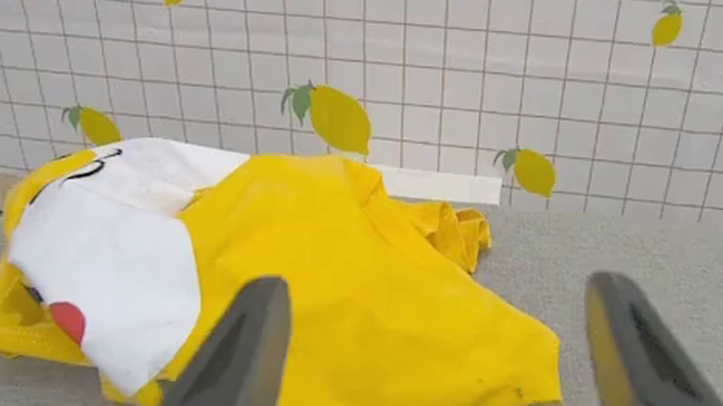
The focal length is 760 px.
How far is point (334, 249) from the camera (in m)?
0.317
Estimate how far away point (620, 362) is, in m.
0.109
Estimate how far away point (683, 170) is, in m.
0.947
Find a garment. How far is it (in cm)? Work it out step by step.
Pixel: (349, 304)
Edges: (6, 237), (557, 347)
Span in pixels = sqrt((557 - 6)**2 + (347 - 237)**2) = 562 px
Physical span ~ 22.9 cm
Depth = focal length * physical span / span in pixels = 760 * 22.9 / 562 = 31.0 cm
